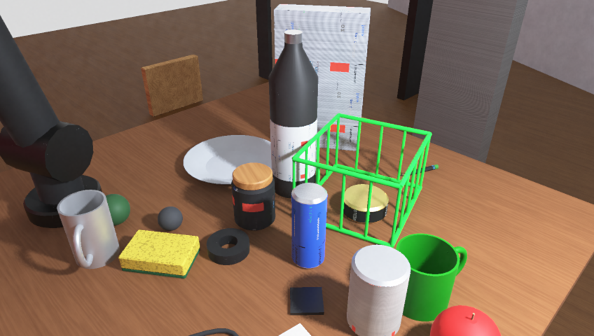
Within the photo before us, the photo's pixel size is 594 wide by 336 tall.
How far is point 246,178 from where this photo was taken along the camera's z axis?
0.738m

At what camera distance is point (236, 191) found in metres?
0.742

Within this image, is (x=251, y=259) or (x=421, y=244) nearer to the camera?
(x=421, y=244)

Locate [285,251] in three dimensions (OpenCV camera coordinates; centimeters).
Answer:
(-1.9, 14.0, 73.6)

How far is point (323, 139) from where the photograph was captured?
3.367ft

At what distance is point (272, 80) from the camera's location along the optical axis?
0.760 meters

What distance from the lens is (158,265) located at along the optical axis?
0.676 metres

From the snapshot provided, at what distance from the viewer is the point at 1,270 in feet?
2.289

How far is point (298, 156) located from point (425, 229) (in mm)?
263

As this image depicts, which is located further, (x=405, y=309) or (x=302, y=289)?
(x=302, y=289)

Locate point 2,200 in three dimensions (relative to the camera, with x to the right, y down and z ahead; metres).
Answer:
(-0.572, 0.063, 0.858)

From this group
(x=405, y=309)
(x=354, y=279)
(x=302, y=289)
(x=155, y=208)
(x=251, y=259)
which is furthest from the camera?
(x=155, y=208)

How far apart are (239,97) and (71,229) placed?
72.4cm

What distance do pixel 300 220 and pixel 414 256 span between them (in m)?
0.180

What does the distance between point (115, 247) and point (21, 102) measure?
265mm

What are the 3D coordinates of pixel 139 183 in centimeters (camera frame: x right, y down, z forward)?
(-32.5, 3.1, 91.1)

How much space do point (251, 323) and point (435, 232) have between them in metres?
0.366

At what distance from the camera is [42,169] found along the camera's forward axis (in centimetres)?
72.2

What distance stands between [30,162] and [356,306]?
56.9 cm

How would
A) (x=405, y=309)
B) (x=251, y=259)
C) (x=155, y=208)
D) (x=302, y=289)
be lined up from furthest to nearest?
(x=155, y=208)
(x=251, y=259)
(x=302, y=289)
(x=405, y=309)

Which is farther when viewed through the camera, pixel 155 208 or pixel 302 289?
pixel 155 208

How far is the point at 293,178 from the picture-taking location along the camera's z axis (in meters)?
0.767

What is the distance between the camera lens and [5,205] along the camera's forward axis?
0.844 m
